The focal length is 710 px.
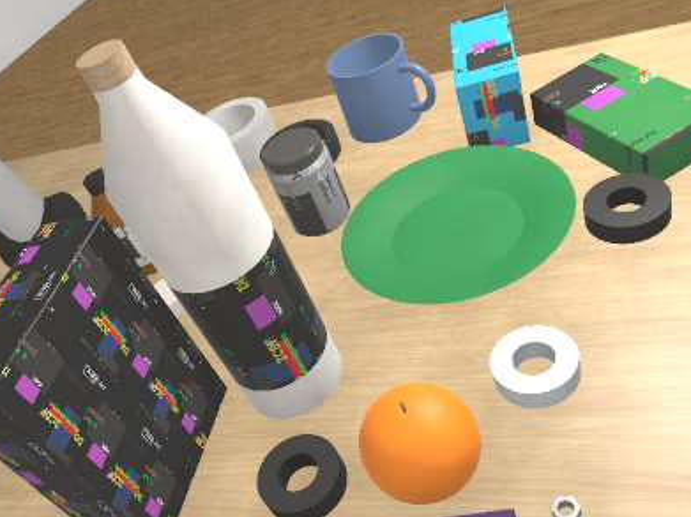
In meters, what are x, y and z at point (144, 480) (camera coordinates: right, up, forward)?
(-0.149, -0.164, 0.506)

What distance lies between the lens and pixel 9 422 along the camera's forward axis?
0.411 m

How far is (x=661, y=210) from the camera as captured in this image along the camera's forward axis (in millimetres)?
590

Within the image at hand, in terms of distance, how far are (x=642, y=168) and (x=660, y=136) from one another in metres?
0.030

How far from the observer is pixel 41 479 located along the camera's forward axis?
0.466 metres

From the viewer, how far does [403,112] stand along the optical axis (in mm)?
823

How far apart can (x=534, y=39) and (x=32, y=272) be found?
1.964 m

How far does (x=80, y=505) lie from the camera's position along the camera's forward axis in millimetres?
487

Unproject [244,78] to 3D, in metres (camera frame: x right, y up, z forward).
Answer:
(-0.370, 0.654, 2.642)

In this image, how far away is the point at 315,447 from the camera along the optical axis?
0.525m

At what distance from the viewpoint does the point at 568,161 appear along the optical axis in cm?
70.4

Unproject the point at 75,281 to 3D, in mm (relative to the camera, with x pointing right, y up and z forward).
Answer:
(-179, -15, 464)

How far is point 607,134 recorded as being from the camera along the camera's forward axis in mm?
654

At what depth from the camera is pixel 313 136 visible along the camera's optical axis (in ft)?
2.299
